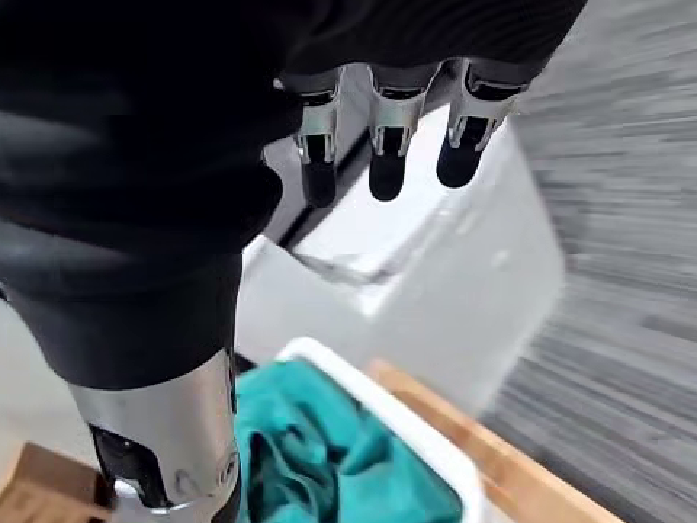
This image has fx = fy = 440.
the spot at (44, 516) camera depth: 157 centimetres.
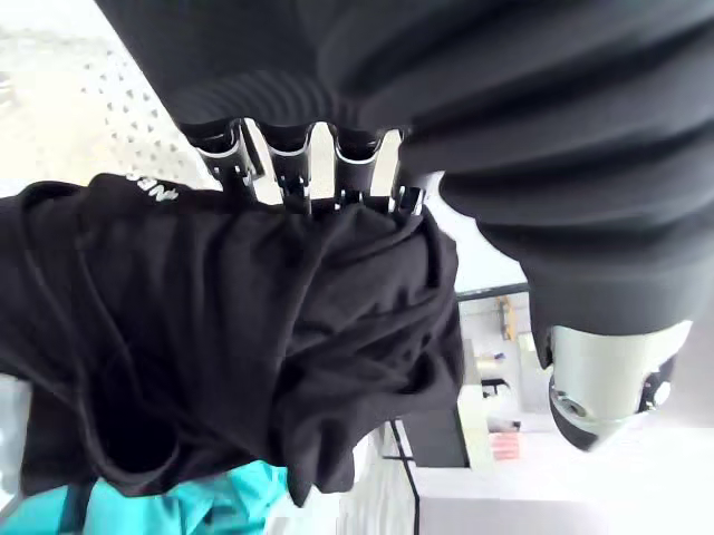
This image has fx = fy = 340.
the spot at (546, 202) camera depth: 8 centimetres.
